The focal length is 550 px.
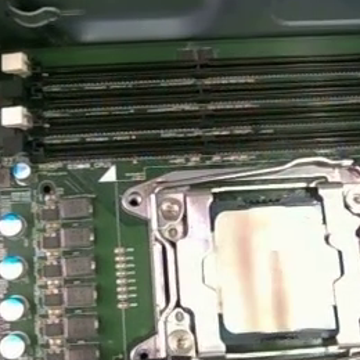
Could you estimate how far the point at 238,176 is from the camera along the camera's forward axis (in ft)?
0.680

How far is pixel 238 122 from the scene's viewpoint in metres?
0.212

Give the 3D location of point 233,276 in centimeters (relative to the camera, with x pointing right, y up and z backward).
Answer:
(1.8, -3.4, -19.5)

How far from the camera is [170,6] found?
0.199m

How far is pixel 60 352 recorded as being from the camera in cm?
19.0

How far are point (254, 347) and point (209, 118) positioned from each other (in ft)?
0.277

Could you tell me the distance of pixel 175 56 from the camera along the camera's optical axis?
216 mm

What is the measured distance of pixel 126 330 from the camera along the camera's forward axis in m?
0.195

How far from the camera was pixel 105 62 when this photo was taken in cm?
21.1

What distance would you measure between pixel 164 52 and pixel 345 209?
90mm

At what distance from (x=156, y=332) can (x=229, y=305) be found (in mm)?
27

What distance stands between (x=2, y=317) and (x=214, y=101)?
0.366 ft

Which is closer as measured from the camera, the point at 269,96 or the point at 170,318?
the point at 170,318

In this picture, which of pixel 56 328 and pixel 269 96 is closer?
pixel 56 328

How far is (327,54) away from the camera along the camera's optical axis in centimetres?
22.1

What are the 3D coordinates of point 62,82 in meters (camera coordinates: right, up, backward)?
(-0.045, 0.037, -0.206)

